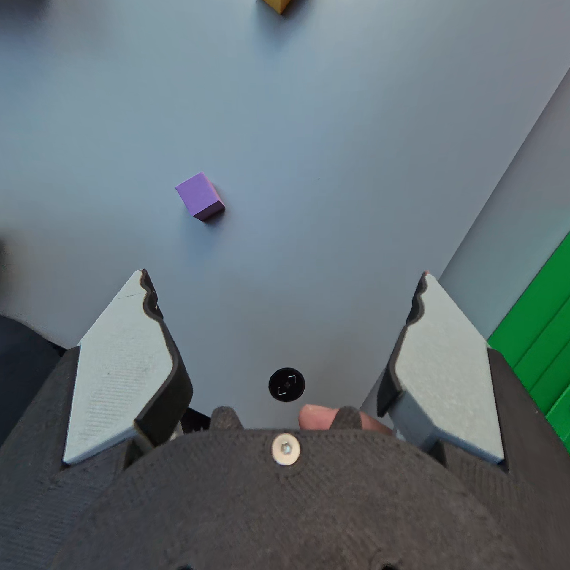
Input: Find the distance between the purple block @ (200, 196) and the camera. Round it.
Output: 19 cm
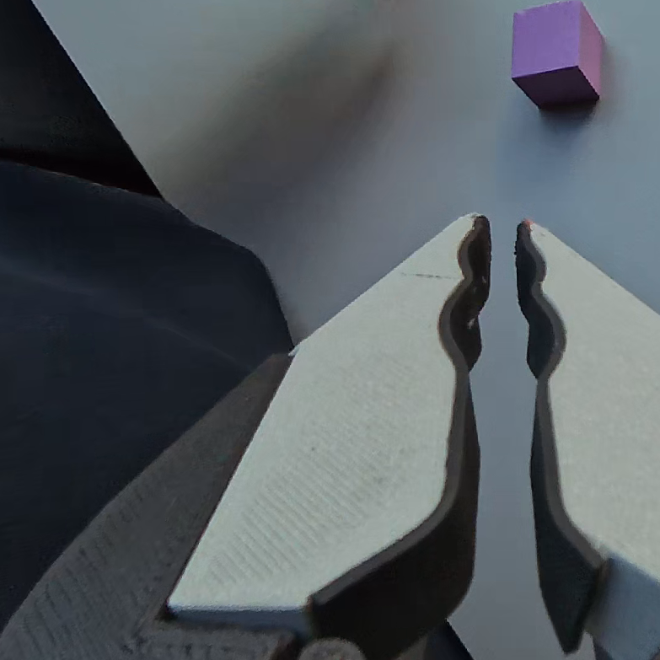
Input: Find the distance between the purple cube @ (554, 55) and the camera. Round it.
Output: 21 cm
